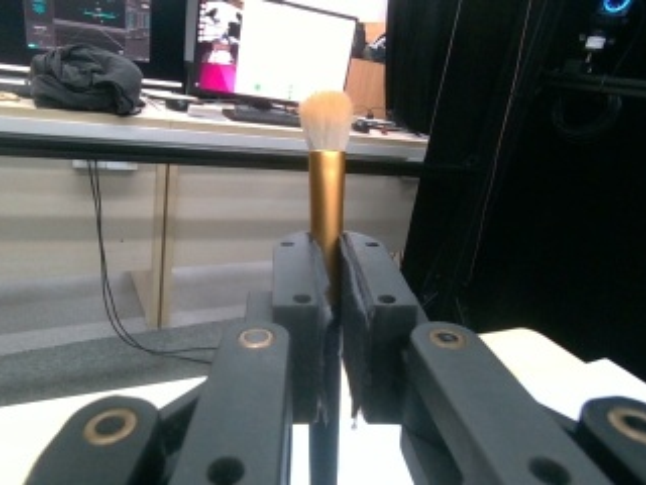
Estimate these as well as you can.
Depth reading at the surface at x=31, y=47?

Maybe 1.27 m.

Pick the farther one: the makeup brush or the surface at x=604, y=55.

The surface at x=604, y=55 is farther.

Tell me the distance from the viewpoint to the surface at x=142, y=180.

Roughly 1.27 m from the viewpoint.

